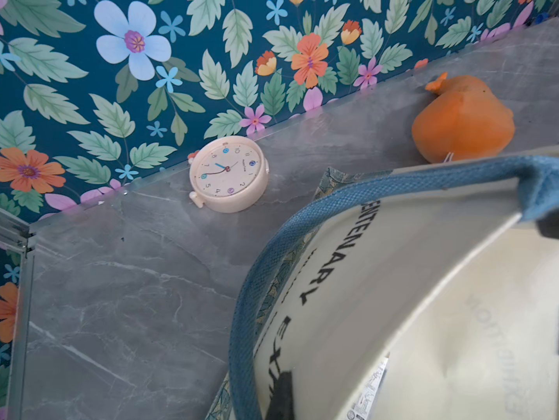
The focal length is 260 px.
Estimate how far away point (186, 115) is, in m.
0.448
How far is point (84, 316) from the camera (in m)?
0.384
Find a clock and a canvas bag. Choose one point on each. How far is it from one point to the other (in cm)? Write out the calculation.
Clock: pixel (230, 165), depth ≈ 43.5 cm
Canvas bag: pixel (438, 277), depth ≈ 7.0 cm
Gap in the image plane ≈ 19.7 cm
Depth gap = 43.5 - 7.0 = 36.5 cm
Total distance = √(gap in the image plane² + depth gap²) = √(19.7² + 36.5²) = 41.5 cm
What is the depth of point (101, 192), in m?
0.491
